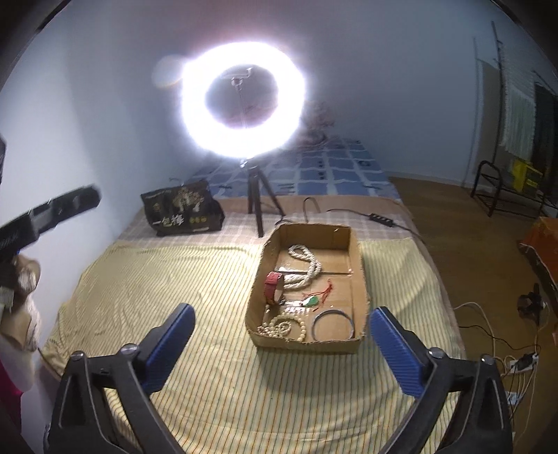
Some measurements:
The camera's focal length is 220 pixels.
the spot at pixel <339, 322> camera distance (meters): 0.33
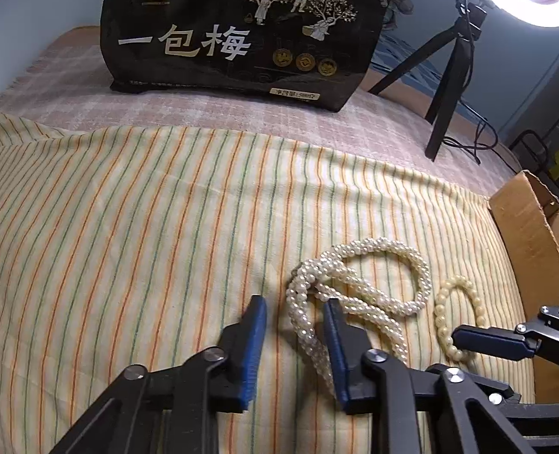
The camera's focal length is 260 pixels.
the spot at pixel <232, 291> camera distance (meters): 0.12
